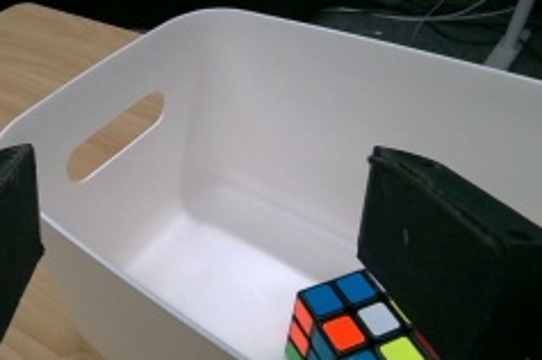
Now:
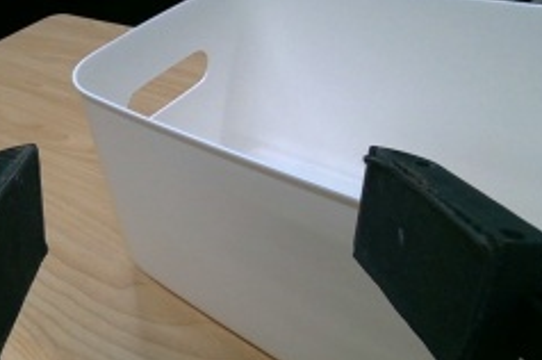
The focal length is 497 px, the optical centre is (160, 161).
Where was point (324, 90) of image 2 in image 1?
[293, 136]
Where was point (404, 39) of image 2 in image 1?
[380, 96]
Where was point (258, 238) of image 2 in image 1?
out of view
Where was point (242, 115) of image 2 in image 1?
[205, 152]
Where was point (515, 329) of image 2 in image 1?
on the gripper
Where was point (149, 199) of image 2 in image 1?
[81, 293]
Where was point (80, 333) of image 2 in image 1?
out of view
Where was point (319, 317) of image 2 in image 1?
out of view
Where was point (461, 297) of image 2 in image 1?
on the gripper
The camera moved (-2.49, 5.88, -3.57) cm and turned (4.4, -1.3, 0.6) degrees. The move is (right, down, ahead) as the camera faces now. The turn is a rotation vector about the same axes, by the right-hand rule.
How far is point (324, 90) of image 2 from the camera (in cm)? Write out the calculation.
In image 1: (293, 136)
Lens distortion: small
With the camera's turn undone = (293, 136) rotated by (-4.4, 1.3, -0.6) degrees = (305, 173)
Disparity in y = 173 - 90 = 83 px
Pixels from centre = 173 - 161 = 12 px
Depth = (focal length * move down - pixels from centre * move ahead) / disparity = (497 * 5.88 - 12 * (-3.57)) / 83 = (2922.36 - (-42.84)) / 83 = 2965.2 / 83 = 35.7 cm
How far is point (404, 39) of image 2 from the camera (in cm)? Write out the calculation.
In image 1: (380, 96)
Lens distortion: small
With the camera's turn undone = (380, 96) rotated by (-4.4, 1.3, -0.6) degrees = (391, 132)
Disparity in y = 132 - 39 = 93 px
Pixels from centre = 132 - 161 = -29 px
Depth = (focal length * move down - pixels from centre * move ahead) / disparity = (497 * 5.88 - (-29) * (-3.57)) / 93 = (2922.36 - 103.53) / 93 = 2818.83 / 93 = 30.3 cm
